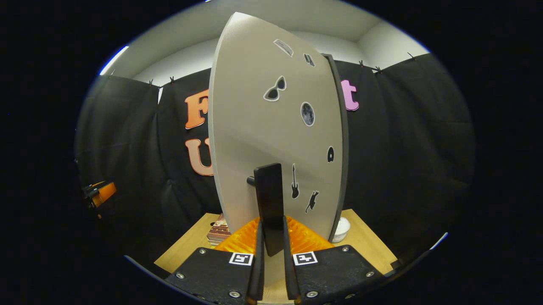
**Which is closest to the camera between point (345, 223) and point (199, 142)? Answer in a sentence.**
Point (345, 223) is the nearer one.

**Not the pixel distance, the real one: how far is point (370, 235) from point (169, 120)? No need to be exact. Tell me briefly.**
Straight line: 1753 millimetres.

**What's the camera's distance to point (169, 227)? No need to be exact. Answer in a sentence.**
That's 644 millimetres.

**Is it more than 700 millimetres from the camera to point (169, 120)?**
Yep.

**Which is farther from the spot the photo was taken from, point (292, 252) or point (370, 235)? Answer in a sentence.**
Point (370, 235) is the farther one.

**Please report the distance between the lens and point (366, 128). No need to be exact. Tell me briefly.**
839 millimetres from the camera.

